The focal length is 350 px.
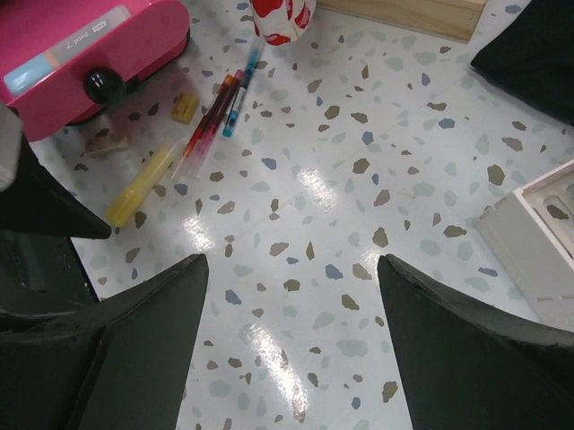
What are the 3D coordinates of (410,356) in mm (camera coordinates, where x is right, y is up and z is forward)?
(36, -42, 109)

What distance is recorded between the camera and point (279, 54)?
1.370 ft

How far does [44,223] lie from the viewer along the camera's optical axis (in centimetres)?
25.3

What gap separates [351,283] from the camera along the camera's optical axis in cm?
33.6

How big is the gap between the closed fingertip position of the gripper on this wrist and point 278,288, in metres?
0.203

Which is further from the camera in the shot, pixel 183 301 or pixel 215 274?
pixel 215 274

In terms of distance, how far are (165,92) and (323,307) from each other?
0.318 m

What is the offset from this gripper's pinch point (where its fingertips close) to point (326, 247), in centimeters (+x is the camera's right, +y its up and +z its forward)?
(3.3, -0.9, 20.0)

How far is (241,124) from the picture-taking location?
40.1 cm

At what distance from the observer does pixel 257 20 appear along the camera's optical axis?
11.71 inches

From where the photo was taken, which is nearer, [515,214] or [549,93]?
[515,214]

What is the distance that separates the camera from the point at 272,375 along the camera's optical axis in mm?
326

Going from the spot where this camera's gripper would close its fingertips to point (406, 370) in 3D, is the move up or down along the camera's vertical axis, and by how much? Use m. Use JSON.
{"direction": "down", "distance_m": 0.030}

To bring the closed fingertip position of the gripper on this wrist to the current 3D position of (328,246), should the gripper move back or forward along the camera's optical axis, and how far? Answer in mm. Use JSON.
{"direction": "forward", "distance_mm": 199}

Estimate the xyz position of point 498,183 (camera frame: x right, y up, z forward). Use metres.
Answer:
(0.197, 0.036, 0.338)

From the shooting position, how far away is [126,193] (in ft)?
1.252

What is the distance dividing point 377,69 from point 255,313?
0.294 metres

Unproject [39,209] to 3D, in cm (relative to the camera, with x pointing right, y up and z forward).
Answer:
(-17.6, 0.8, 24.1)

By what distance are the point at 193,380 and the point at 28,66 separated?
311mm

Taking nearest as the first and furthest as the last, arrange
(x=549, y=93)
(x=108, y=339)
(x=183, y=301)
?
1. (x=108, y=339)
2. (x=183, y=301)
3. (x=549, y=93)

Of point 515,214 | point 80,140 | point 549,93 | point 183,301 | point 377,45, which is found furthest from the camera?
point 80,140

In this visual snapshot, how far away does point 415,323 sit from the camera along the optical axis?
10.4 cm

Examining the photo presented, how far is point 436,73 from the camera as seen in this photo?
0.379m

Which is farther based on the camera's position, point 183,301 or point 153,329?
point 183,301

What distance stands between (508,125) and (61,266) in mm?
497

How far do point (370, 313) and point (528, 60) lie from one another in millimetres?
283

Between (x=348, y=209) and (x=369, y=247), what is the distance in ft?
0.144
